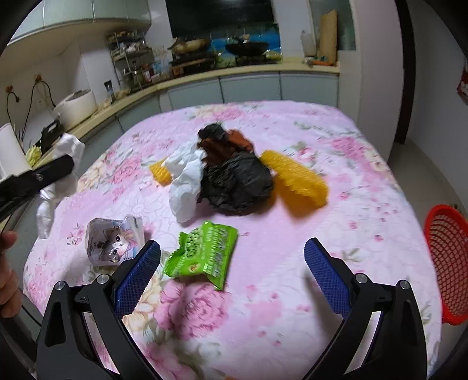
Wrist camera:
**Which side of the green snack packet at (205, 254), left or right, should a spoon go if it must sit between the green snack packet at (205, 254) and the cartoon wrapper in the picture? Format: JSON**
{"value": "left"}

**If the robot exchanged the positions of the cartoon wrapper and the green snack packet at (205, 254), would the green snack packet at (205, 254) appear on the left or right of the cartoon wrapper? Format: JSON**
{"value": "left"}

